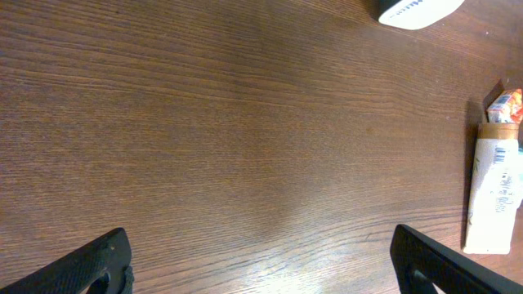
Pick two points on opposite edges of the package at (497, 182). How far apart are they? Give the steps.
Physical size ≈ 21.6 cm
Edges: (489, 253), (504, 124)
Size in the image = √((504 − 489)² + (253 − 124)²) = 130 px
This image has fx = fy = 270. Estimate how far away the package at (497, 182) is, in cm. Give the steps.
Depth = focal length × physical size ÷ size in the image = 270 × 21.6 ÷ 130 = 44.9 cm
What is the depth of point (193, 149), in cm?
23.0
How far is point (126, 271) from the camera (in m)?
0.094
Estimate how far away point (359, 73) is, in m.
0.317
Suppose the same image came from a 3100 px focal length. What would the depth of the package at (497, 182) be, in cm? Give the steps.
Depth = focal length × physical size ÷ size in the image = 3100 × 21.6 ÷ 130 = 515.1 cm
